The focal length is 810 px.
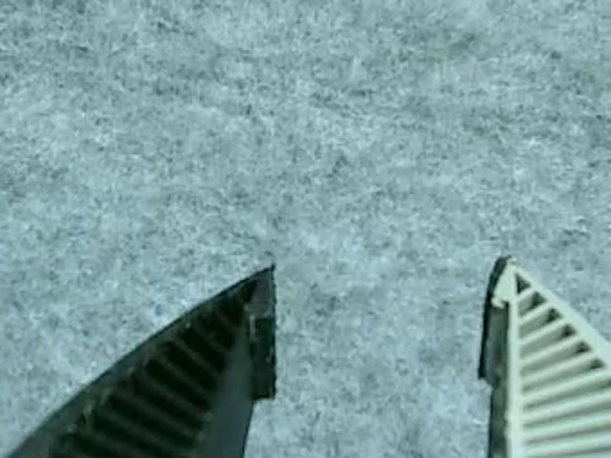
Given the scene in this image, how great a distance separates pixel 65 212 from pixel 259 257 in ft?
0.134

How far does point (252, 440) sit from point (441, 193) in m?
0.063

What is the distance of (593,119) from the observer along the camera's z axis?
173mm

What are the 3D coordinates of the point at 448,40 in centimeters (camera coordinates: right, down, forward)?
(3.1, -4.1, 17.4)

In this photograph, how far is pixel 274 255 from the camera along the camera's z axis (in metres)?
0.168

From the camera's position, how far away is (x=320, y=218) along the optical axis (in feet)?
0.554

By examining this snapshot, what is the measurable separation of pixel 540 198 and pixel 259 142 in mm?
60

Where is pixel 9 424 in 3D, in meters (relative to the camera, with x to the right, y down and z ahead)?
(-0.058, 0.038, 0.163)

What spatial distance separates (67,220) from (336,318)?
2.32 inches

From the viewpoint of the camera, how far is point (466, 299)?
167 mm

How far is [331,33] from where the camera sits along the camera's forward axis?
0.174 meters

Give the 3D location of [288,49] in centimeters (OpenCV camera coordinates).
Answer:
(-0.4, -3.9, 17.3)

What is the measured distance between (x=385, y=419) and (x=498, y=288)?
5.3 cm

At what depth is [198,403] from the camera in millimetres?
104

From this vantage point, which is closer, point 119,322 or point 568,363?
point 568,363

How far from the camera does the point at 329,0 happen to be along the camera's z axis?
17.5cm

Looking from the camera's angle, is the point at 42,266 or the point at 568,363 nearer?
the point at 568,363

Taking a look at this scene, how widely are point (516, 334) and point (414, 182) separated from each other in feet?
0.208

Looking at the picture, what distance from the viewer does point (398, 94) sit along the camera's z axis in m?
0.172

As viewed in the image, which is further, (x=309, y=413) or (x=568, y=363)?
(x=309, y=413)

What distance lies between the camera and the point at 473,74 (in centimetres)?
17.3
